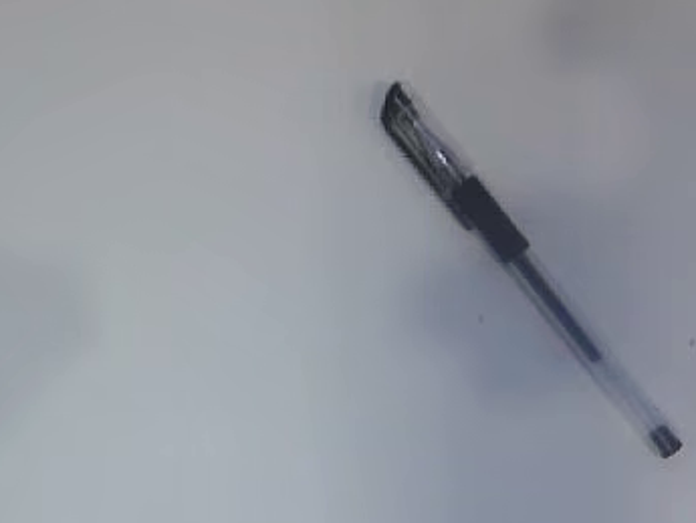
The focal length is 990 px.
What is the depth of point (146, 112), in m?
0.32
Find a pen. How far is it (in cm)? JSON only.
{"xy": [418, 140], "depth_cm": 32.5}
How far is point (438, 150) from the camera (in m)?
0.33
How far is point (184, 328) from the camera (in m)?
0.31
